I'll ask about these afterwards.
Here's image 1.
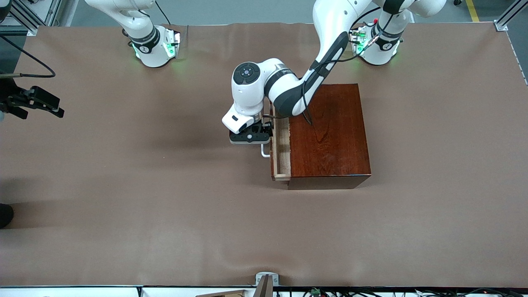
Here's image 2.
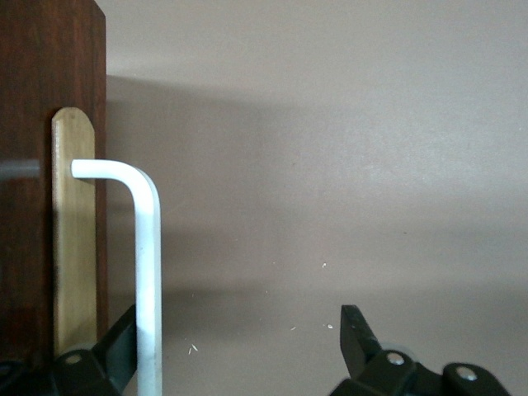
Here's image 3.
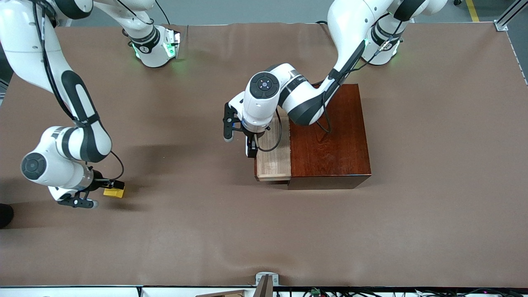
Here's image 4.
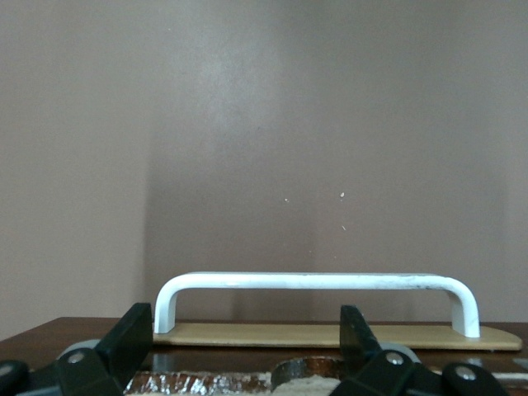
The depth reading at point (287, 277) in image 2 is 27.8 cm.
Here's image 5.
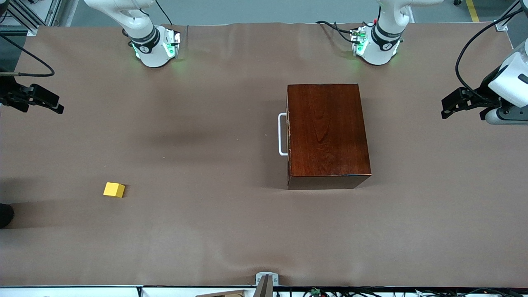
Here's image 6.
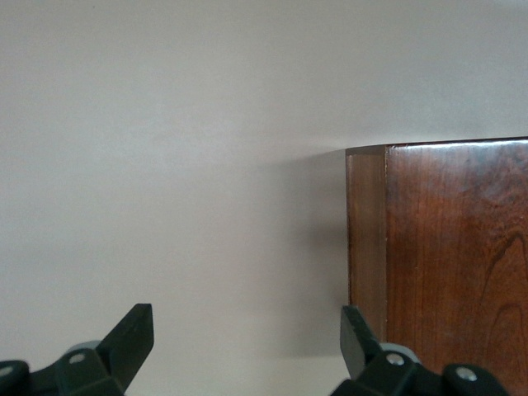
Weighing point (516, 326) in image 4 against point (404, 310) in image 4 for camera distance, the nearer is point (516, 326) in image 4.
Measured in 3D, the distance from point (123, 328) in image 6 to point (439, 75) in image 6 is 63.0 cm.
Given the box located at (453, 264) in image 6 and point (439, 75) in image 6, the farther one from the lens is point (439, 75) in image 6.
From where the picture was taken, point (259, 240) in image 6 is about 60.9 cm away.
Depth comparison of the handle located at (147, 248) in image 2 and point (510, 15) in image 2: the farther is point (510, 15) in image 2.
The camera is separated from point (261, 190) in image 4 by 31.7 cm.
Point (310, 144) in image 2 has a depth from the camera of 27.6 cm.
